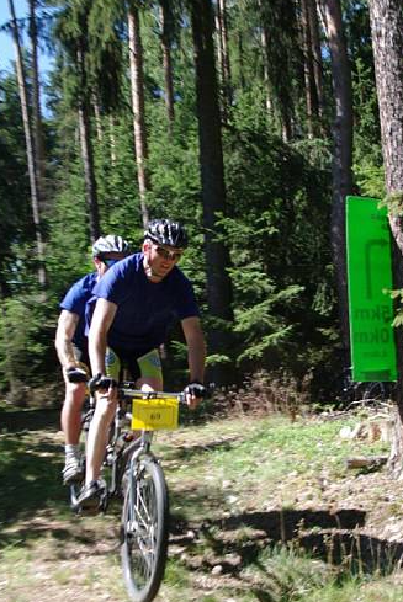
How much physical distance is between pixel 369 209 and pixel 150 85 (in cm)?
2261

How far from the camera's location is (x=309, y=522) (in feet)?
18.0

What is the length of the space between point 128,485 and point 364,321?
250 centimetres

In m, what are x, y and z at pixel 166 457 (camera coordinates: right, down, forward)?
(-0.39, 1.75, 8.36)

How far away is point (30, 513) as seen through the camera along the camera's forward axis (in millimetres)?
6317

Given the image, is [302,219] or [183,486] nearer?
[183,486]

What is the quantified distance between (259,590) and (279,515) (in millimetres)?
1408

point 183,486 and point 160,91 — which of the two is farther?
point 160,91

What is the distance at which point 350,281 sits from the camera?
6.03 meters

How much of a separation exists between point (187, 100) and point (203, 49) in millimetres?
7314

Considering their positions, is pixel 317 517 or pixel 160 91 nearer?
pixel 317 517

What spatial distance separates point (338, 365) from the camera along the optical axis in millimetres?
12888

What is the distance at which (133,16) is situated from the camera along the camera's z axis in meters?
12.4

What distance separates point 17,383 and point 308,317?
6194 millimetres

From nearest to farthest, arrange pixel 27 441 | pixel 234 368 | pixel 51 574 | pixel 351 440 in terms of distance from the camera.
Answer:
pixel 51 574, pixel 351 440, pixel 27 441, pixel 234 368

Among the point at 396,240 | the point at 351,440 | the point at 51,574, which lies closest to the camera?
the point at 51,574

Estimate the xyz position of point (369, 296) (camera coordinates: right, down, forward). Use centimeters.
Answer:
(135, -4, 606)

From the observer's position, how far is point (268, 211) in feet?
48.6

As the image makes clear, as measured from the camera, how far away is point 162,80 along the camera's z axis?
93.5ft

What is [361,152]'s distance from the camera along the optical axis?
17.3 metres

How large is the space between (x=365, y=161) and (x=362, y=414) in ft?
23.2

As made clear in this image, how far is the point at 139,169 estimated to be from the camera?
18.0 meters

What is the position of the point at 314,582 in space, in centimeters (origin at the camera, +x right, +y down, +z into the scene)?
(67, 168, 437)
